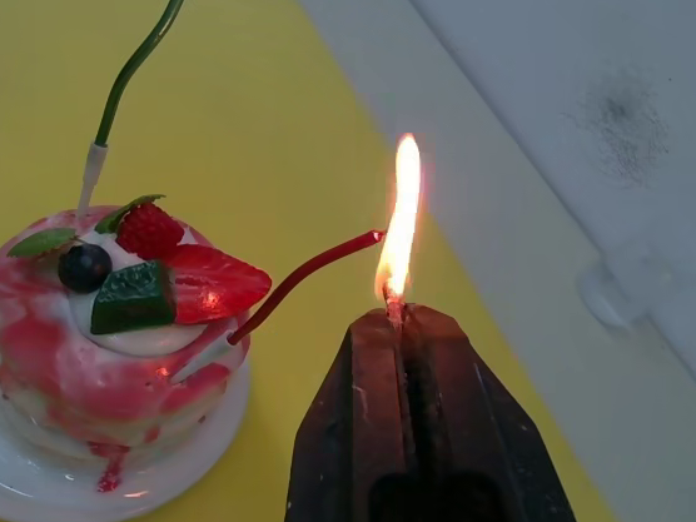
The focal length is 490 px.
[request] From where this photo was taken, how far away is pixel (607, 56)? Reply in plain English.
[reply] About 519 millimeters.
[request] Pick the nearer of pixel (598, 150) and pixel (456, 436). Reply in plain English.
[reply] I'd say pixel (456, 436).
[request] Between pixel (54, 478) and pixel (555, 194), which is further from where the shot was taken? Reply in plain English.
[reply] pixel (555, 194)
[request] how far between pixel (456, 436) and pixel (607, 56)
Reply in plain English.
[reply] It's about 583 millimeters.
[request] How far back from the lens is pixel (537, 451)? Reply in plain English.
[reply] Depth: 63 millimeters.
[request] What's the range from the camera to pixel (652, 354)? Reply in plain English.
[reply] The camera is 476 millimeters from pixel (652, 354).
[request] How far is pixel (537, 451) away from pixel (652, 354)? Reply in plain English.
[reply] Just about 504 millimeters.
